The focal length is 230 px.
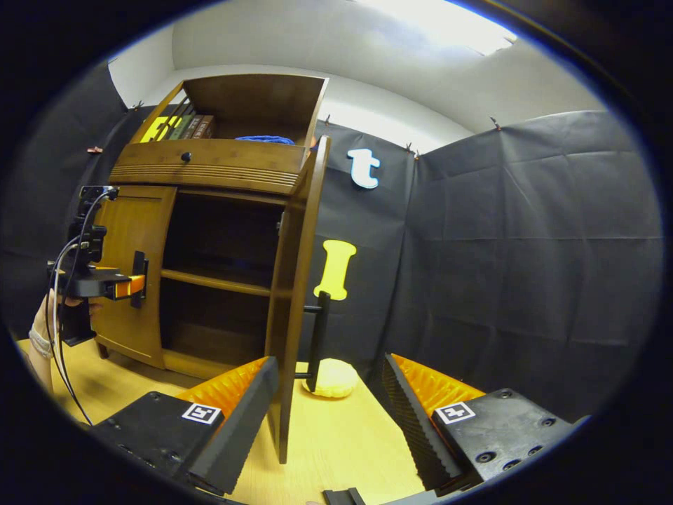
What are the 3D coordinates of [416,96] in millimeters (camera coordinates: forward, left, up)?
(1391, -685, 1505)

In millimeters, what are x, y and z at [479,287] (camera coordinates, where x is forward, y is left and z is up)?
(700, -524, -140)

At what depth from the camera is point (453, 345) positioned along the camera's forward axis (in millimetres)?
721

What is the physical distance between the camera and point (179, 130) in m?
0.598

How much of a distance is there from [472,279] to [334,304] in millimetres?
628

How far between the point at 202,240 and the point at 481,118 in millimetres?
2274

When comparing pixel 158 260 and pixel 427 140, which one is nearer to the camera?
pixel 158 260

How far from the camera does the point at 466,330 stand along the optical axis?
694 millimetres

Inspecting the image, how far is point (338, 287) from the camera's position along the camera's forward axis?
3.431 feet

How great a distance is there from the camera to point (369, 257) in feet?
3.591

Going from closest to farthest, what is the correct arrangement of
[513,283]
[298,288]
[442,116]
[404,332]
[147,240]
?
[298,288]
[147,240]
[513,283]
[404,332]
[442,116]

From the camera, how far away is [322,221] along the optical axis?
1036 mm

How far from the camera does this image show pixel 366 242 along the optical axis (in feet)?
3.587

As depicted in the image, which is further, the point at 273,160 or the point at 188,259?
the point at 188,259

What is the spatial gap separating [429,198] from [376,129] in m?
0.643

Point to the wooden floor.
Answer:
(336, 449)

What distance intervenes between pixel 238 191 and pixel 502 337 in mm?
907

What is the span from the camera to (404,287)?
107.3cm
